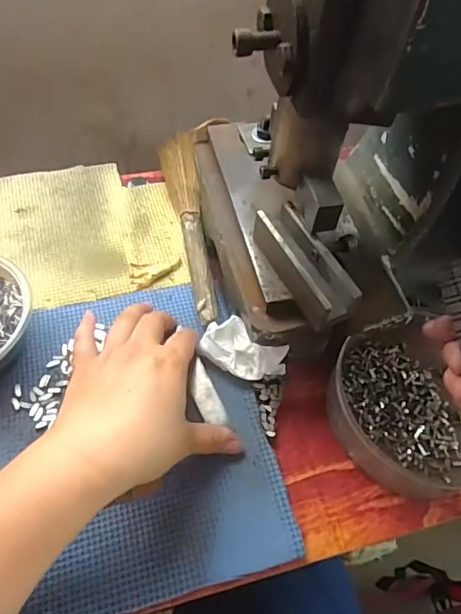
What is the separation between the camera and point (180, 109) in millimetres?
627

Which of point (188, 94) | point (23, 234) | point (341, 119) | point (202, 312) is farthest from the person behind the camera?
point (188, 94)

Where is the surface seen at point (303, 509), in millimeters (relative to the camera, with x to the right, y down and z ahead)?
(51, 144, 332)

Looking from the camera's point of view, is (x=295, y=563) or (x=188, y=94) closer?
(x=295, y=563)

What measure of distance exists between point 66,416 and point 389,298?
23.5 cm

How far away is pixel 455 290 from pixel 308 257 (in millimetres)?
97

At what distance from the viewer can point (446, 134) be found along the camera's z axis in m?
0.310

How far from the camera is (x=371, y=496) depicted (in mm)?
341

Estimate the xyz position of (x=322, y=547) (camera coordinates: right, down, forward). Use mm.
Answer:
(63, 164, 320)

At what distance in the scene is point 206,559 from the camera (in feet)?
1.015

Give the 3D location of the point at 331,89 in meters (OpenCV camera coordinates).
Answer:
(0.053, -0.116, 0.250)

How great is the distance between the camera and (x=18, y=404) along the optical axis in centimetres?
35.1

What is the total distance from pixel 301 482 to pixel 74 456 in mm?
173

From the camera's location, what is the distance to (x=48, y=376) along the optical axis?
0.365m

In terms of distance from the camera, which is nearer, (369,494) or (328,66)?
(328,66)

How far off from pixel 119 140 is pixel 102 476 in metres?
0.523

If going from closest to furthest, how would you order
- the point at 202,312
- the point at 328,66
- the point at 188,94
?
the point at 328,66, the point at 202,312, the point at 188,94

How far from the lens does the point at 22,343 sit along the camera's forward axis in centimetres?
37.3

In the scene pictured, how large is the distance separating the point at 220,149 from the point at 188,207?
7.0cm

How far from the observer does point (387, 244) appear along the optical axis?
0.379m

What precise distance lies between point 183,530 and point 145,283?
0.677 ft

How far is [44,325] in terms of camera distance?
38.8 cm

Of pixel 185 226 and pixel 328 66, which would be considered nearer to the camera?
pixel 328 66
